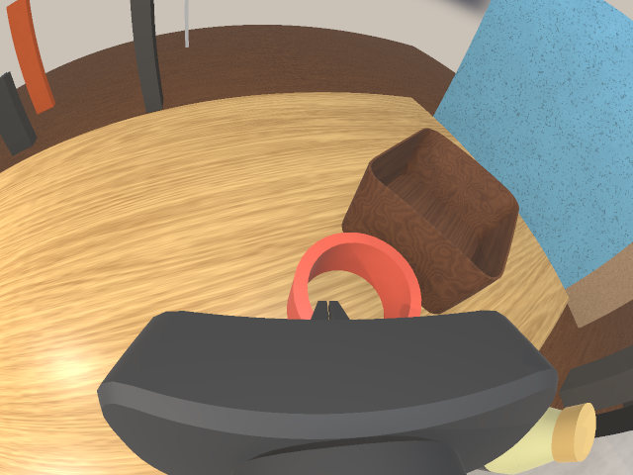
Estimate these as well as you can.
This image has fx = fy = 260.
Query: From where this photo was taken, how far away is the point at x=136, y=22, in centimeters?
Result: 83.1
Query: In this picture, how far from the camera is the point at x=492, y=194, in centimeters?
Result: 25.3
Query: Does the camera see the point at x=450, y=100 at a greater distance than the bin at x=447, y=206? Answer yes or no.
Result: Yes.
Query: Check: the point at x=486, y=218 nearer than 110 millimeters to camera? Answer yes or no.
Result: No.
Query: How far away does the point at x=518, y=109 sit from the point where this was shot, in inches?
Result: 15.0
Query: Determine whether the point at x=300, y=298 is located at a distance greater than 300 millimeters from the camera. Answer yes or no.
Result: No.
